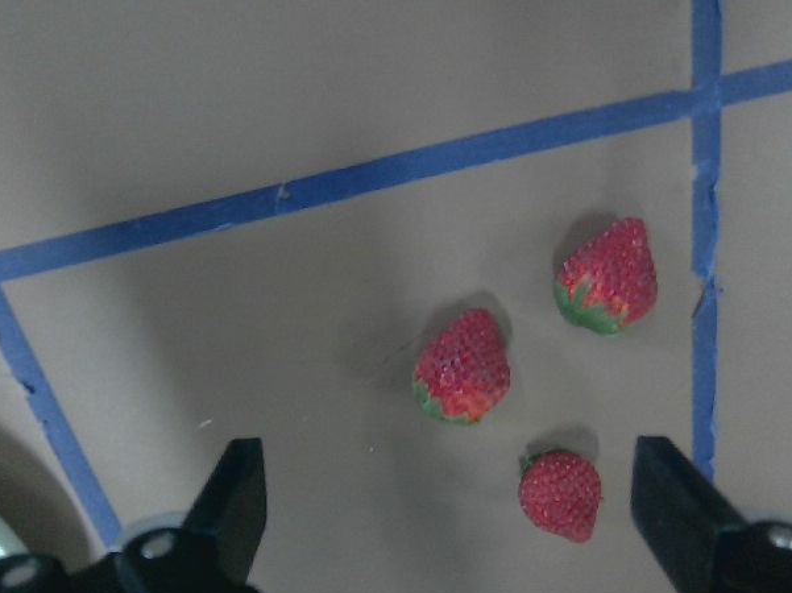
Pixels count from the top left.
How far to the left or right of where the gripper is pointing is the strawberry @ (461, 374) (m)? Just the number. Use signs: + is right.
0.007
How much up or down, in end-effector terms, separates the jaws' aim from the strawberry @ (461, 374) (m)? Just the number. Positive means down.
-0.008
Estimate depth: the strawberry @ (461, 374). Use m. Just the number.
0.197
